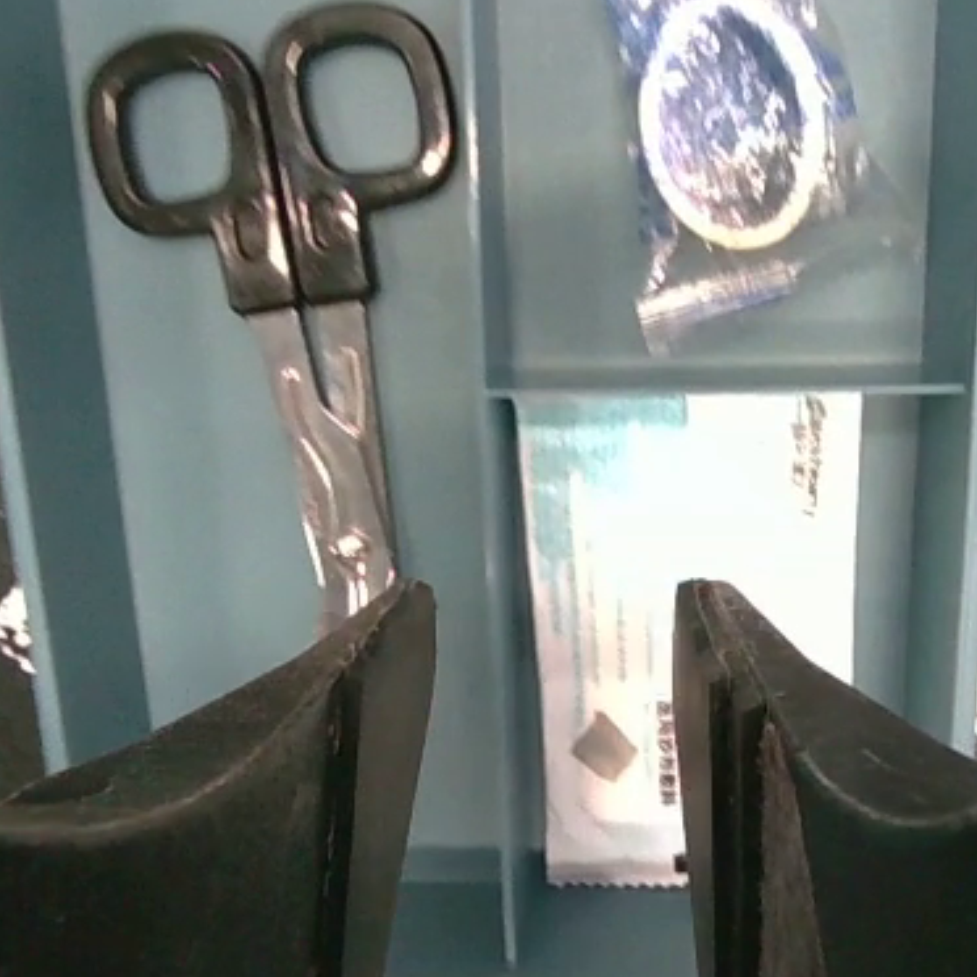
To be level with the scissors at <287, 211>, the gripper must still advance 7 cm.
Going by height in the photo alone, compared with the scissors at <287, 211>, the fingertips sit lower.
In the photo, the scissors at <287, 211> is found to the left of the gripper.
